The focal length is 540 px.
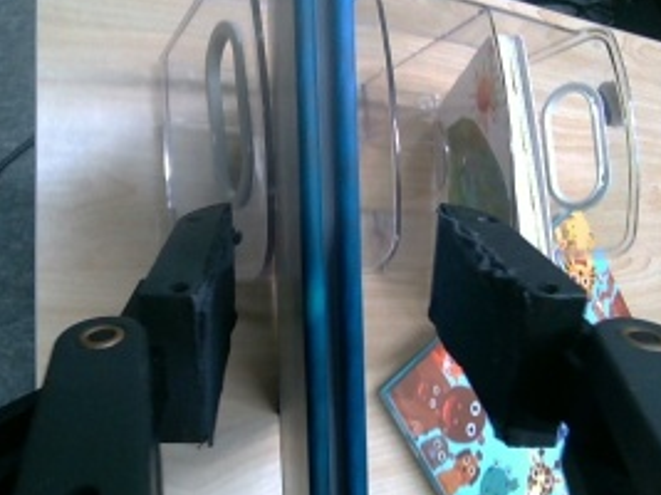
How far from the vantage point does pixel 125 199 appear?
1.034 ft

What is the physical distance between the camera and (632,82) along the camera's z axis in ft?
2.00

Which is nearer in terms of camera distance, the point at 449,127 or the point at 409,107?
the point at 449,127

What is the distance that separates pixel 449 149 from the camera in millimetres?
396

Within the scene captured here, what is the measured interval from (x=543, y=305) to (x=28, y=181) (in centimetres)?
94.3

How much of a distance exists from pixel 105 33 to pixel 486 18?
9.01 inches

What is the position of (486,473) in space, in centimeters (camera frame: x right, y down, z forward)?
(11.7, 17.2, 42.2)

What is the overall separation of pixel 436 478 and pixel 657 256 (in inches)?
14.82

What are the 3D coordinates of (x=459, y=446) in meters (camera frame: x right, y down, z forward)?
(0.094, 0.148, 0.409)

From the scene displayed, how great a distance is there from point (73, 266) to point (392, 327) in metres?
0.23

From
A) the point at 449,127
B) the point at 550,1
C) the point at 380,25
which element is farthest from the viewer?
the point at 550,1

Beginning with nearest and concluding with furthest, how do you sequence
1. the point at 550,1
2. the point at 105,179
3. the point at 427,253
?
the point at 105,179, the point at 427,253, the point at 550,1

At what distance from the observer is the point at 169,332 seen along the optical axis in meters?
0.08

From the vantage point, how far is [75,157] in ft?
0.99

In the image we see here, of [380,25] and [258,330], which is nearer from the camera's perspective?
[380,25]

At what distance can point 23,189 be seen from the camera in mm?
845

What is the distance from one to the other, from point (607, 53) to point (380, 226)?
0.18 meters

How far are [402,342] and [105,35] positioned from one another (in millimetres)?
296

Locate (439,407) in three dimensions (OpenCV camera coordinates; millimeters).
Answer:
(78, 117, 403)

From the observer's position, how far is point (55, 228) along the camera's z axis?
0.963ft

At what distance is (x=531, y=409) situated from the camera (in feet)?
0.28

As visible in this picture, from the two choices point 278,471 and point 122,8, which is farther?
point 278,471

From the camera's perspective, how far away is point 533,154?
12.18 inches
